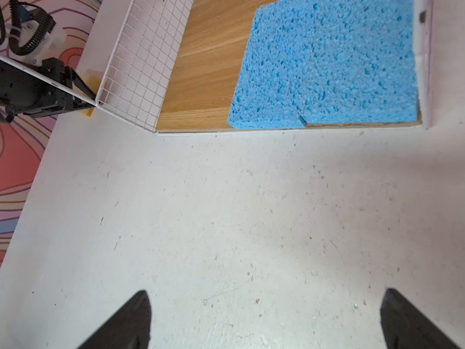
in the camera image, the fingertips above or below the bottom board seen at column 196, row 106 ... below
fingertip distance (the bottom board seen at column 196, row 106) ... 9.3 in
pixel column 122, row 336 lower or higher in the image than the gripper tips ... lower
